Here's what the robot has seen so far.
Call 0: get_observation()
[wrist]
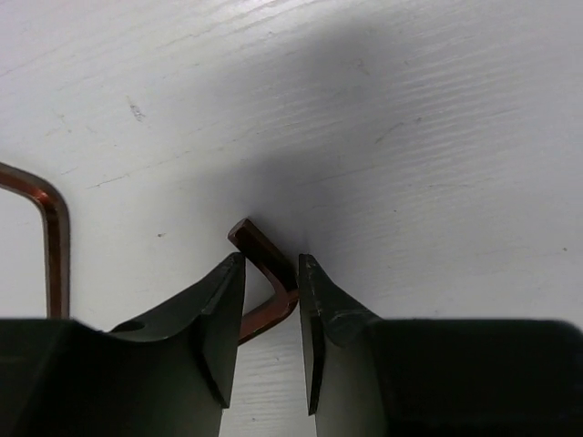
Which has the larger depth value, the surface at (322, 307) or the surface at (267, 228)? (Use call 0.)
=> The surface at (267, 228)
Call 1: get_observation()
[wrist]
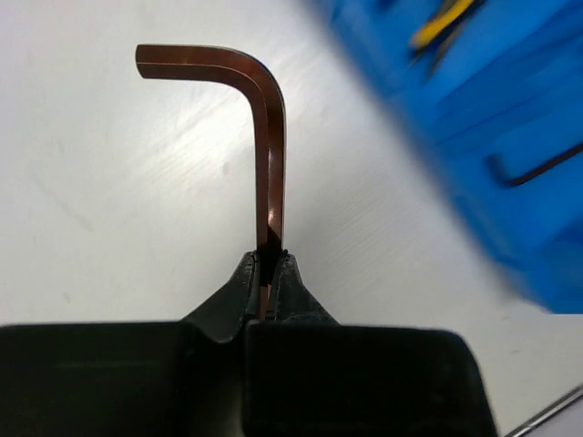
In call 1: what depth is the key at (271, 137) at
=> 12.3 centimeters
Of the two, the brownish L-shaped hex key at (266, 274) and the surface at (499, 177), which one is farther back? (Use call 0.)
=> The brownish L-shaped hex key at (266, 274)
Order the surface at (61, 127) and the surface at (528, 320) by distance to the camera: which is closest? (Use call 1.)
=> The surface at (61, 127)
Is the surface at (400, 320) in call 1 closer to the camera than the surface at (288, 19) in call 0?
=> Nope
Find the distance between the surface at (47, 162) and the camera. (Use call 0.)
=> 14.2 centimeters
